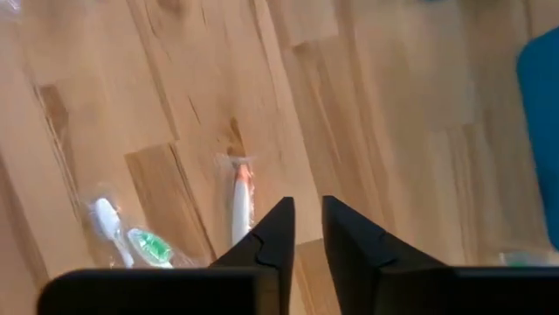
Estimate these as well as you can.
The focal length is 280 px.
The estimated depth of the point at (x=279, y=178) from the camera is 209 mm.
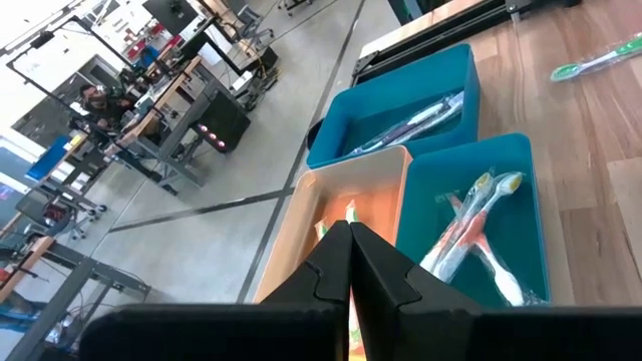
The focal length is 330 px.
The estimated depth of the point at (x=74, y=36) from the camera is 3924 mm.
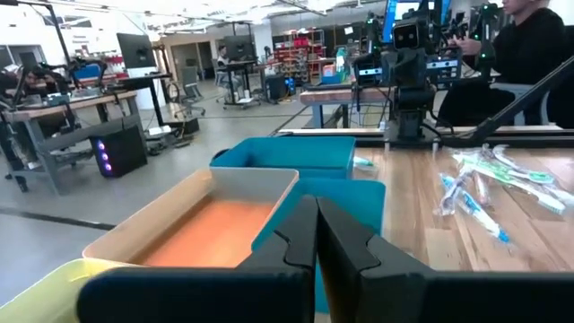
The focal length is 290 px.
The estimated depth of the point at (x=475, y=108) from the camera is 2138 mm.
